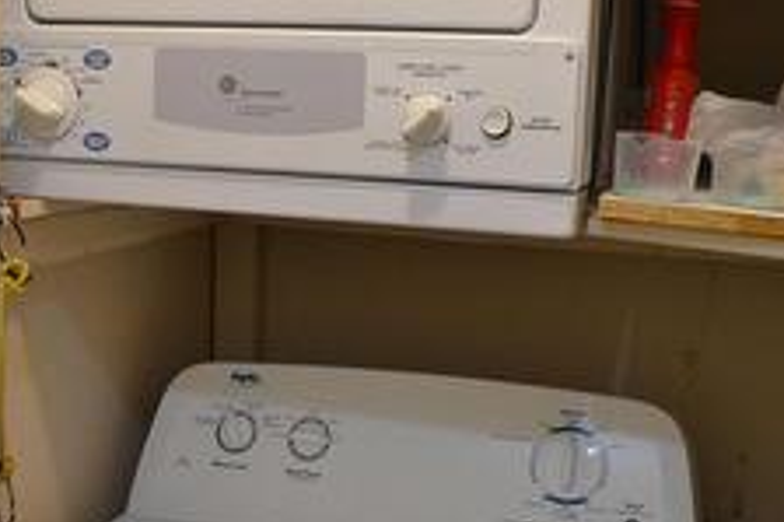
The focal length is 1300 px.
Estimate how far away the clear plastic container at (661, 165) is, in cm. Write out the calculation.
Opposite edges: (612, 164), (699, 163)
Real span ≈ 9.0 cm
Apparent span = √((699 − 612)² + (164 − 163)²) = 87 px
Depth = focal length × real span / apparent span = 1300 × 9.0 / 87 = 134.5 cm
